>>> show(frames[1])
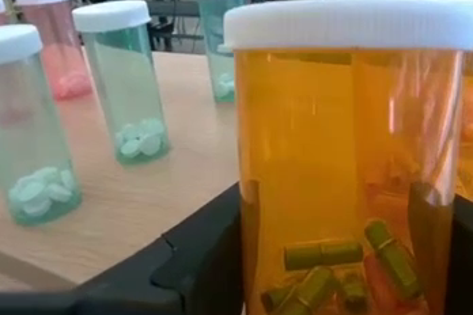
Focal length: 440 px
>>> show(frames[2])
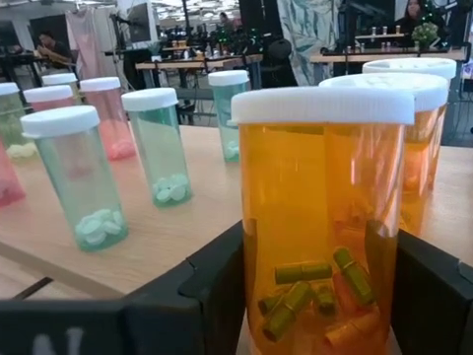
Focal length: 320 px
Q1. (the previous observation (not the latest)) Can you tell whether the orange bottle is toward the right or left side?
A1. right

